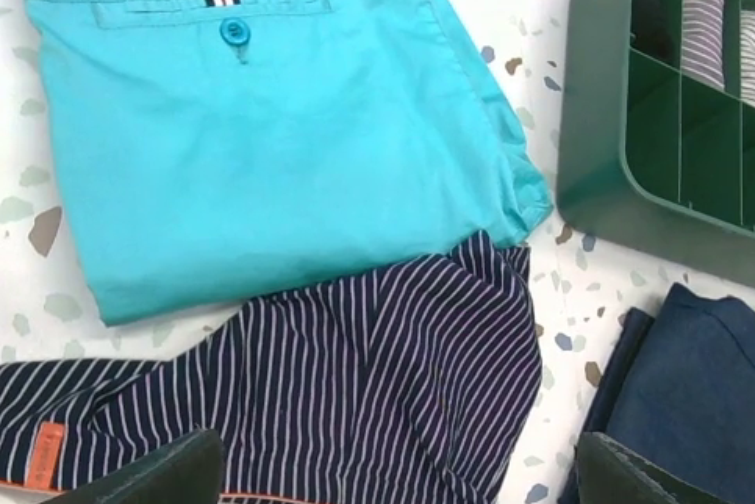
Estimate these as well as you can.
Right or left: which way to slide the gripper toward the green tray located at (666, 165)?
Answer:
Looks like right.
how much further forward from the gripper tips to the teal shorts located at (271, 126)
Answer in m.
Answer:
Estimated 0.231 m.
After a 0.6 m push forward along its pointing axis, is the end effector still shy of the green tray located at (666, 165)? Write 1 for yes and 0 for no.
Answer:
0
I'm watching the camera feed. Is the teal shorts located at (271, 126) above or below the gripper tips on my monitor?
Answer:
In the picture, the teal shorts located at (271, 126) is above the gripper tips.
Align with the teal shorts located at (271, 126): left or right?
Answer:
Going by the photo, left.
